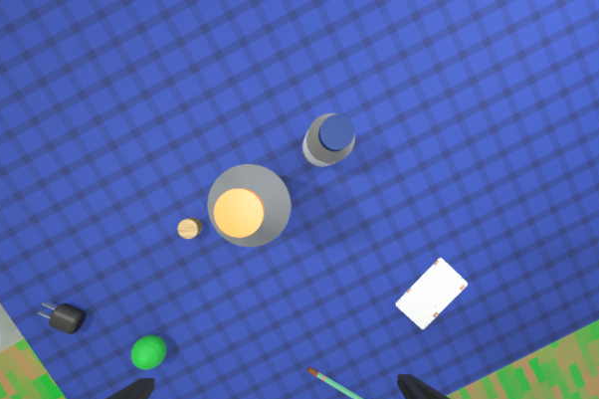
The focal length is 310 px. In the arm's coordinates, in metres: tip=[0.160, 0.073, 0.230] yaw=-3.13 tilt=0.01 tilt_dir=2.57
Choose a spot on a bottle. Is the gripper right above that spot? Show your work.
Bottle: at (248, 207)
Spot straight below the gripper: (281, 241)
Offset right in the image ≈ -0.019 m
Offset up in the image ≈ 0.058 m
Image right, in the arm's axes = (cos(yaw), sin(yaw)) = (cos(-3.13), sin(-3.13)) = (-1.000, -0.012)
Image up, in the arm's axes = (-sin(yaw), cos(yaw)) = (0.012, -1.000)
Move = offset right × image right + offset up × image up = -0.019 × (-1.000, -0.012) + 0.058 × (0.012, -1.000) = (0.020, -0.058) m
Target = tip + move = (0.160, 0.073) + (0.020, -0.058) = (0.180, 0.015) m
Distance to move = √(0.020² + (-0.058)²) = 0.061 m
Lined up (within 0.02 m)? 0.061 ≥ 0.02, so no
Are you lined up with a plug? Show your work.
Plug: at (65, 317)
Spot straight below the gripper: (281, 241)
Offset right in the image ≈ -0.261 m
Offset up in the image ≈ -0.089 m
Image right, in the arm's axes = (cos(yaw), sin(yaw)) = (cos(-3.13), sin(-3.13)) = (-1.000, -0.012)
Image up, in the arm's axes = (-sin(yaw), cos(yaw)) = (0.012, -1.000)
Move = offset right × image right + offset up × image up = -0.261 × (-1.000, -0.012) + (-0.089) × (0.012, -1.000) = (0.260, 0.092) m
Target = tip + move = (0.160, 0.073) + (0.260, 0.092) = (0.420, 0.165) m
Distance to move = √(0.260² + 0.092²) = 0.276 m
Lined up (within 0.02 m)? 0.276 ≥ 0.02, so no
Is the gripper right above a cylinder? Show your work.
Cylinder: at (189, 228)
Spot straight below the gripper: (281, 241)
Offset right in the image ≈ -0.110 m
Offset up in the image ≈ 0.020 m
Image right, in the arm's axes = (cos(yaw), sin(yaw)) = (cos(-3.13), sin(-3.13)) = (-1.000, -0.012)
Image up, in the arm's axes = (-sin(yaw), cos(yaw)) = (0.012, -1.000)
Move = offset right × image right + offset up × image up = -0.110 × (-1.000, -0.012) + 0.020 × (0.012, -1.000) = (0.110, -0.019) m
Target = tip + move = (0.160, 0.073) + (0.110, -0.019) = (0.270, 0.054) m
Distance to move = √(0.110² + (-0.019)²) = 0.112 m
Lined up (within 0.02 m)? 0.112 ≥ 0.02, so no
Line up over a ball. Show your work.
Ball: at (148, 352)
Spot straight below the gripper: (281, 241)
Offset right in the image ≈ -0.158 m
Offset up in the image ≈ -0.127 m
Image right, in the arm's axes = (cos(yaw), sin(yaw)) = (cos(-3.13), sin(-3.13)) = (-1.000, -0.012)
Image up, in the arm's axes = (-sin(yaw), cos(yaw)) = (0.012, -1.000)
Move = offset right × image right + offset up × image up = -0.158 × (-1.000, -0.012) + (-0.127) × (0.012, -1.000) = (0.156, 0.129) m
Target = tip + move = (0.160, 0.073) + (0.156, 0.129) = (0.316, 0.202) m
Distance to move = √(0.156² + 0.129²) = 0.202 m
Lined up already (within 0.02 m)? 0.202 ≥ 0.02, so no
